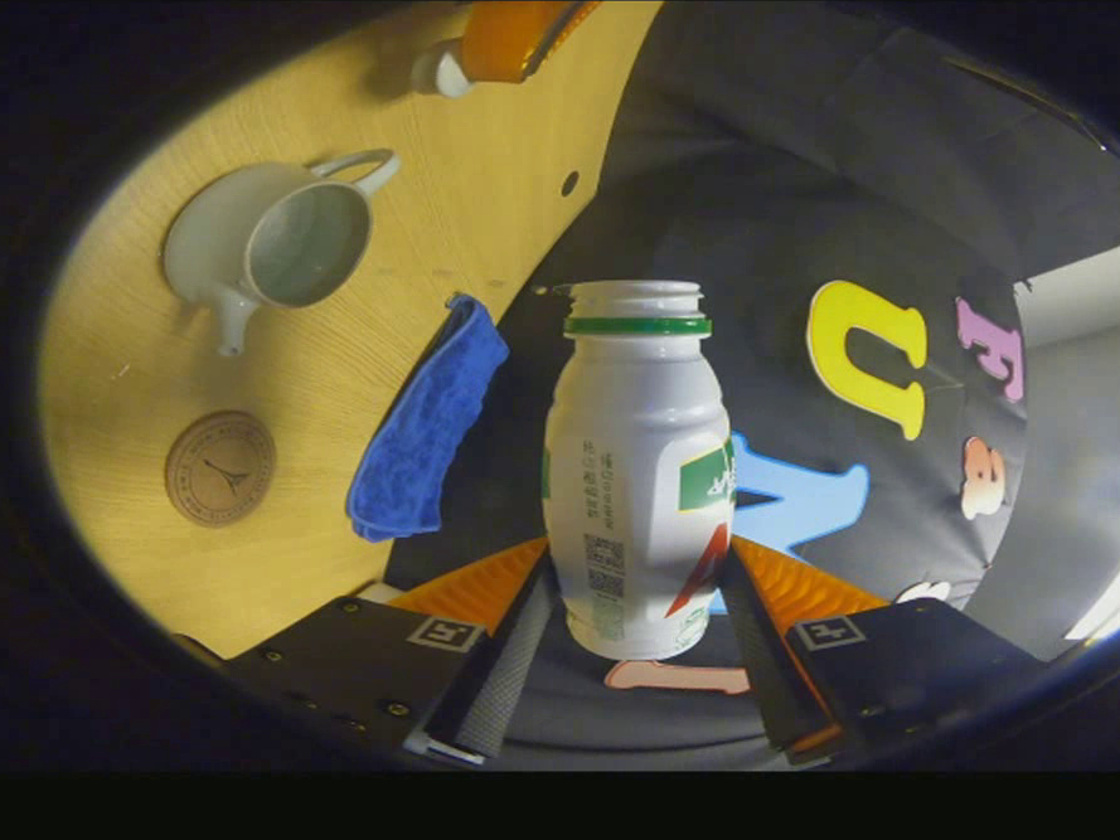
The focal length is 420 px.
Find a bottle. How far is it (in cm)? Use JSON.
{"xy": [636, 426], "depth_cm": 9.6}
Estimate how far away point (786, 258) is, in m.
0.548
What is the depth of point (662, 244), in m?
0.553
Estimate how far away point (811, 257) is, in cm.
55.1
